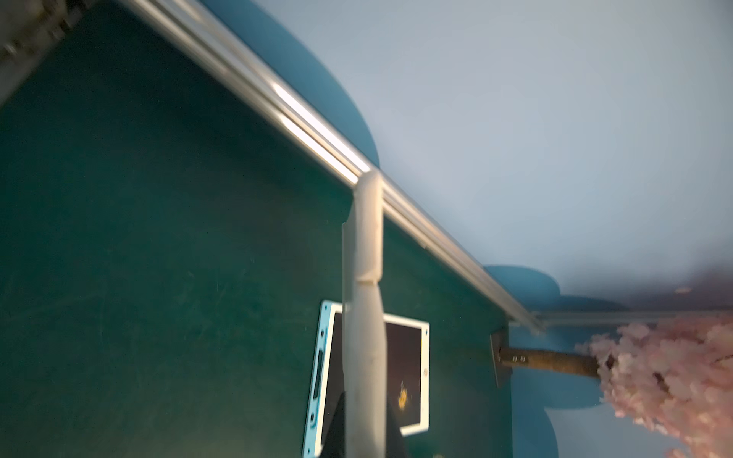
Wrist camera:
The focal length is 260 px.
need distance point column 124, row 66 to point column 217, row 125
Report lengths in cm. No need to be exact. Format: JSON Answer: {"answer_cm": 9}
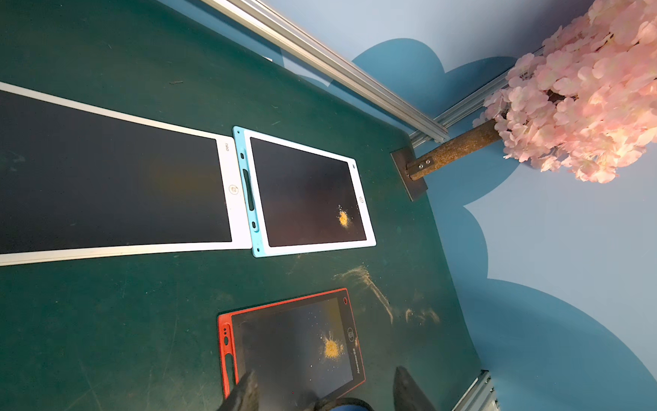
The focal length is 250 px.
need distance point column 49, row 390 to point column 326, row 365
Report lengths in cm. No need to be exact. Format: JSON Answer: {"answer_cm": 28}
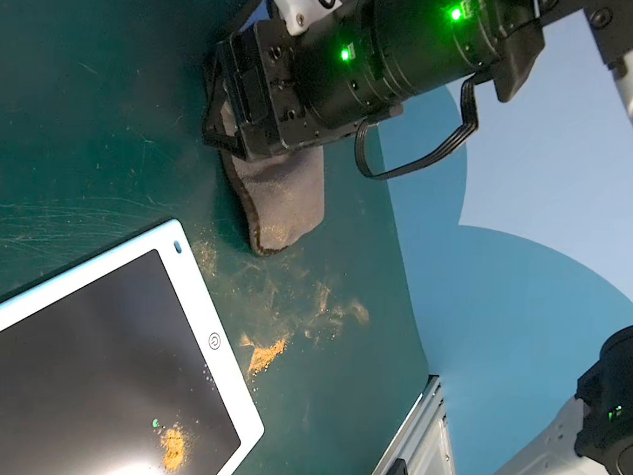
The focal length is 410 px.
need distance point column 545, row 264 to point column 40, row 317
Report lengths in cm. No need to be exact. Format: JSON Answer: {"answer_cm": 63}
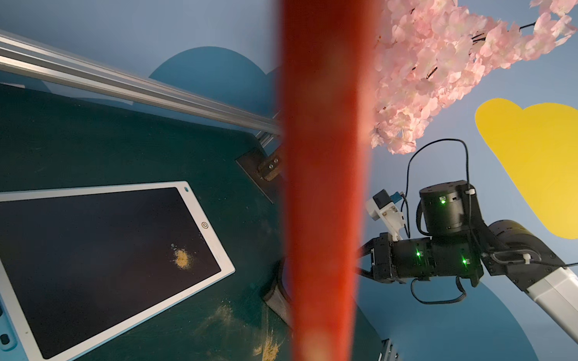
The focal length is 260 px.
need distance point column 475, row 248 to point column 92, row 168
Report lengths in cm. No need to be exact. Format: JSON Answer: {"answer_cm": 53}
